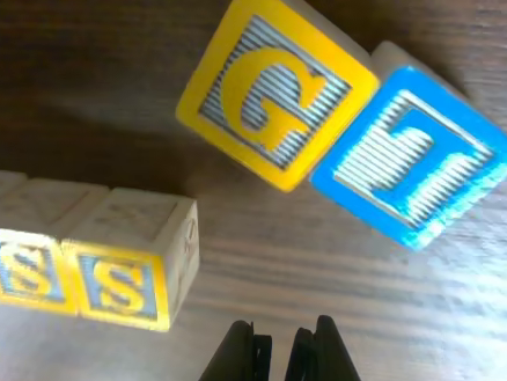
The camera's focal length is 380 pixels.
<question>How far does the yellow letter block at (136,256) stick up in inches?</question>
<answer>1.2</answer>
